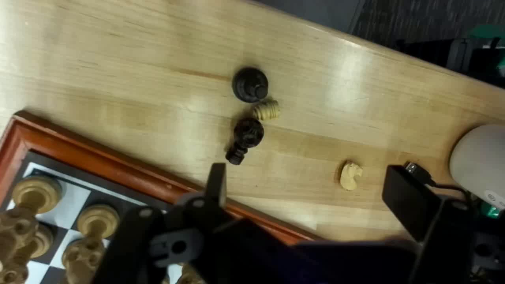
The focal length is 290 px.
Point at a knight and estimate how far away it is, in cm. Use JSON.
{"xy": [349, 176], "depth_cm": 31.2}
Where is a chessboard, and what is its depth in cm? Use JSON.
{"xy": [103, 161], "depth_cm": 22.8}
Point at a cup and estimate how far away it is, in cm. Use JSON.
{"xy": [479, 165], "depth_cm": 31.6}
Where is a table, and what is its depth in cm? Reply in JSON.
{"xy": [146, 79], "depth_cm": 23.0}
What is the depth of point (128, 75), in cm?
22.5
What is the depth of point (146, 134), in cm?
24.5
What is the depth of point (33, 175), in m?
0.215
